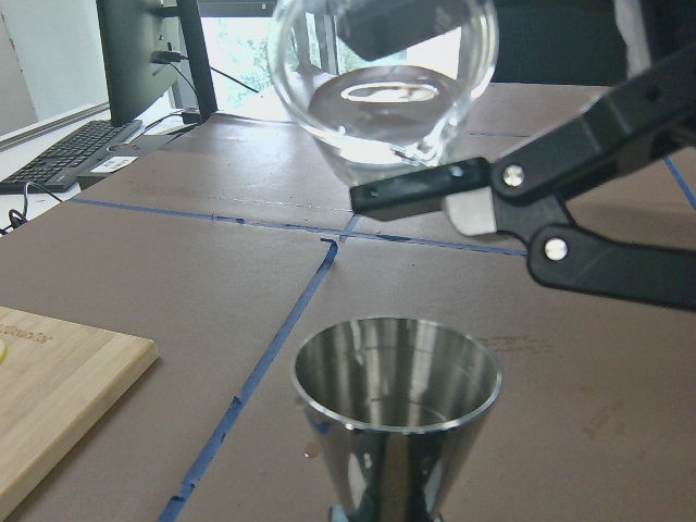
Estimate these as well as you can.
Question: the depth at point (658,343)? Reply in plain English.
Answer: It's roughly 40.9 cm from the lens.

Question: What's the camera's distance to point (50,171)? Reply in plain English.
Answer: It's roughly 102.7 cm from the lens.

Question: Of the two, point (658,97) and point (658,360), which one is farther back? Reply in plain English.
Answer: Point (658,360) is further away.

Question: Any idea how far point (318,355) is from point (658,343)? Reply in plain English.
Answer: 35.2 cm

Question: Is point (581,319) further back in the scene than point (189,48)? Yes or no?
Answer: no

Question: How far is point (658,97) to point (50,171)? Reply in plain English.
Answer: Close to 115.4 cm.

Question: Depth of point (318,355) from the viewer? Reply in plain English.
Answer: The depth is 17.7 cm.

